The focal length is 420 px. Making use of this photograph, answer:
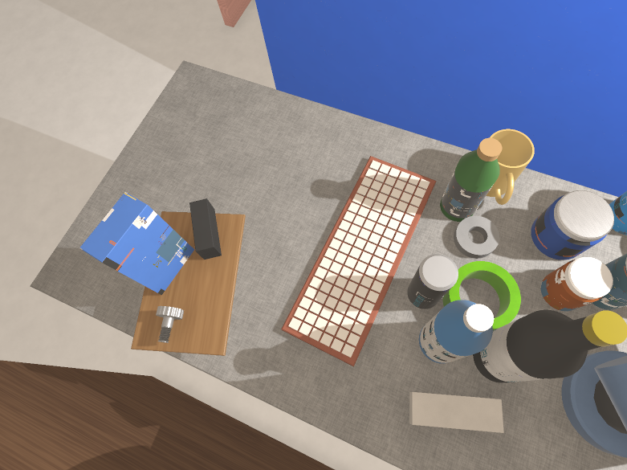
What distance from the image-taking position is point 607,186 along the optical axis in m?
1.193

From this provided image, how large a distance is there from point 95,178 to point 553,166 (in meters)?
1.624

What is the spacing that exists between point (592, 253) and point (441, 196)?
26.4cm

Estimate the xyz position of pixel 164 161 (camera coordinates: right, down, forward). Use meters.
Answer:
(-0.295, -0.145, 0.830)

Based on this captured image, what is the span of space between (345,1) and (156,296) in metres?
0.814

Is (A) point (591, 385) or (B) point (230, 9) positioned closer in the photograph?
(A) point (591, 385)

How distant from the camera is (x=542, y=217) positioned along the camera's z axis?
26.59 inches

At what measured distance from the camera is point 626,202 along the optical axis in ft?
2.152

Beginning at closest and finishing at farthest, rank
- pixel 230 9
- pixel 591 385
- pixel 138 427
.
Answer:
pixel 591 385 < pixel 138 427 < pixel 230 9

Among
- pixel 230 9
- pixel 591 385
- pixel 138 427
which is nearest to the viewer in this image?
pixel 591 385

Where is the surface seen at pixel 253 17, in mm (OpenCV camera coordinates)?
(-274, -992, 1901)

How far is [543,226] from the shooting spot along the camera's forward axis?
66.7 cm

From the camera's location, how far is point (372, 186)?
0.755m

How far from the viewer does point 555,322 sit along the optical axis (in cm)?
44.5

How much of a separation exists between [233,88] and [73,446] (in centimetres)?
69.0

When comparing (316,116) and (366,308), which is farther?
(316,116)

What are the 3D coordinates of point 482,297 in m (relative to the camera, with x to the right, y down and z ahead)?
(0.279, 0.103, 0.685)

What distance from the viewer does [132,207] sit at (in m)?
0.525

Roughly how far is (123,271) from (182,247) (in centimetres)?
11.6

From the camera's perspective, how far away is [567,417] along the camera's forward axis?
608mm

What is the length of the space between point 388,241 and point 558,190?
322mm

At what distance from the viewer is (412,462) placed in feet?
1.995
